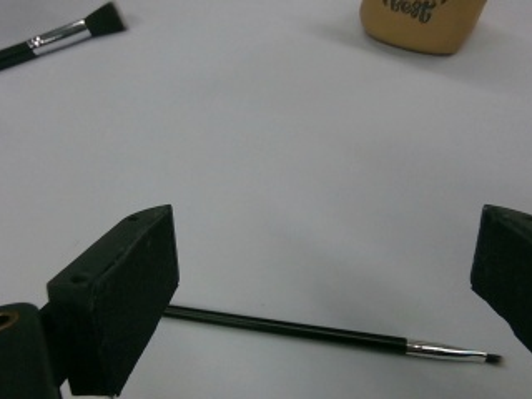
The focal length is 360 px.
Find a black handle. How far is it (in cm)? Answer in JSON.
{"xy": [14, 54], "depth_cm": 27.9}
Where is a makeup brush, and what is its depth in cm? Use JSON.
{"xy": [102, 22], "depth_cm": 29.3}
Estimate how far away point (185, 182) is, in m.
0.201
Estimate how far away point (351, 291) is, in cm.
15.8
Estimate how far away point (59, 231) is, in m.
0.189
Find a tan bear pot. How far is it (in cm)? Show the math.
Position in the image: (421, 25)
Edges: (364, 27), (472, 27)
Apparent size = 472 - 364 = 108 px
Physical size ≈ 7.0 cm
Distance from the camera = focal length · physical size / apparent size = 360 · 7.0 / 108 = 23.3 cm
